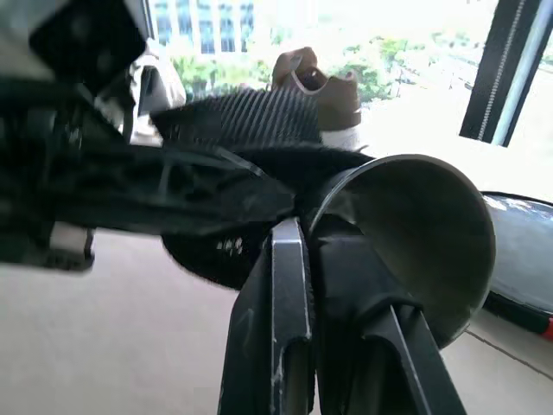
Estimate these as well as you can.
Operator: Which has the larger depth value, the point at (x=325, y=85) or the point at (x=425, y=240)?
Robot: the point at (x=325, y=85)
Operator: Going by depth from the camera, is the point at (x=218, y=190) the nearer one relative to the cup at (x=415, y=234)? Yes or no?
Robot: yes
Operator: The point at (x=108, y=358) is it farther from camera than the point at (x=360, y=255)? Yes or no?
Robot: yes
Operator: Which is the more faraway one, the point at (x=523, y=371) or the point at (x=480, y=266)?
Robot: the point at (x=523, y=371)
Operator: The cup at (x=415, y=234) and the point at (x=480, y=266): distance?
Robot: ~2.7 cm
